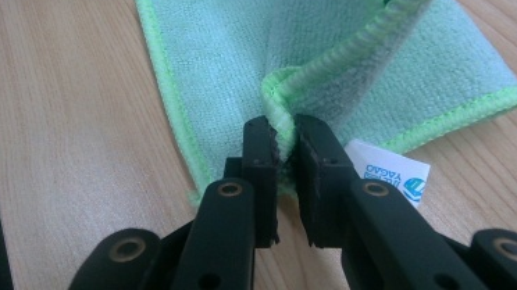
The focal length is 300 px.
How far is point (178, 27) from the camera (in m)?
0.150
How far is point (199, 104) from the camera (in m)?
0.131
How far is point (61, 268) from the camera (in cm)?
10.9
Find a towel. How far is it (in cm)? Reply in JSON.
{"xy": [403, 60], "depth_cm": 9.9}
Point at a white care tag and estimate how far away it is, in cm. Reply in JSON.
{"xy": [378, 164], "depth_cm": 8.9}
